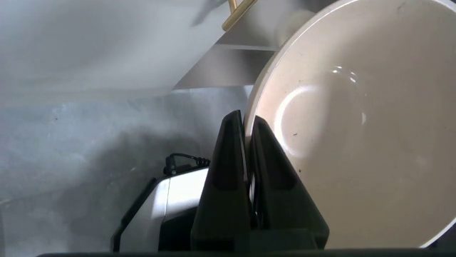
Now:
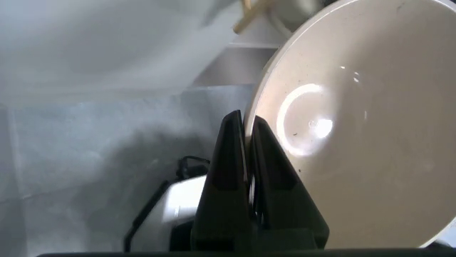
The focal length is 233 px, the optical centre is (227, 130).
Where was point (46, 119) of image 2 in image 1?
[28, 121]
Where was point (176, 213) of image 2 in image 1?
[164, 208]
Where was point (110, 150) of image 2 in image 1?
[95, 152]
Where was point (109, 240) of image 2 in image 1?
[94, 243]
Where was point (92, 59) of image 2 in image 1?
[89, 54]
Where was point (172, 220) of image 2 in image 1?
[160, 216]
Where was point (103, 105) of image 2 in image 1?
[88, 107]
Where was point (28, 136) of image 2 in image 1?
[9, 139]
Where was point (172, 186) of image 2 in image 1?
[160, 183]
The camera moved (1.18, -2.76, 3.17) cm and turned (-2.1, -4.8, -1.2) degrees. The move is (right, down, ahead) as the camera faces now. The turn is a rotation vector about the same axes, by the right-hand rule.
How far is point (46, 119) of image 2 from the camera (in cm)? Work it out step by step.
In image 1: (28, 121)
Lens distortion: small
With the camera's turn undone = (28, 121) rotated by (2.1, 4.8, 1.2) degrees = (59, 110)
Parallax in x = 59 - 46 = 13 px
Pixels from centre = 59 - 227 = -168 px
Depth = (focal length * move right - pixels from centre * move ahead) / parallax = (233 * 1.18 - (-168) * 3.17) / 13 = (274.94 - (-532.56)) / 13 = 807.5 / 13 = 62.1 cm
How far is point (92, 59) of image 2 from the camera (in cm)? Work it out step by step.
In image 1: (89, 54)
Lens distortion: small
With the camera's turn undone = (89, 54) rotated by (2.1, 4.8, 1.2) degrees = (114, 45)
Parallax in x = 114 - 92 = 22 px
Pixels from centre = 114 - 227 = -113 px
Depth = (focal length * move right - pixels from centre * move ahead) / parallax = (233 * 1.18 - (-113) * 3.17) / 22 = (274.94 - (-358.21)) / 22 = 633.15 / 22 = 28.8 cm
